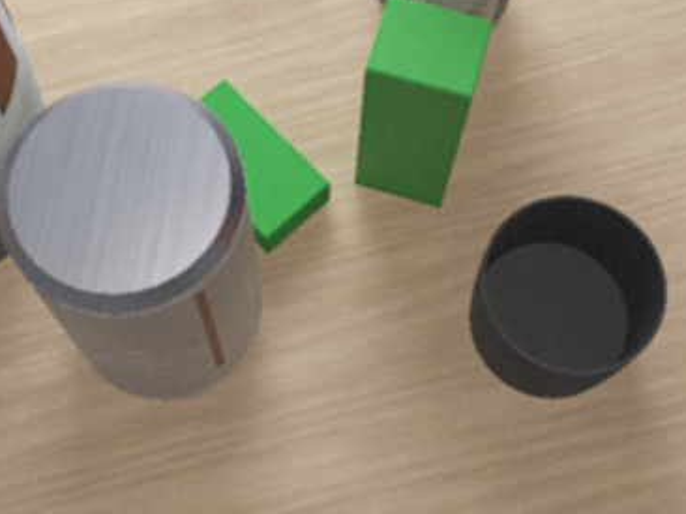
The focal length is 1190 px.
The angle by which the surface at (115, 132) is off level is 0°.
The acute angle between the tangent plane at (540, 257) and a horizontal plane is 0°.
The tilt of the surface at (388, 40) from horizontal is 1°.
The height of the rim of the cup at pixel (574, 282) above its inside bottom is 41 mm.
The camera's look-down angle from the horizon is 72°.
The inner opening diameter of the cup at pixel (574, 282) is 57 mm.
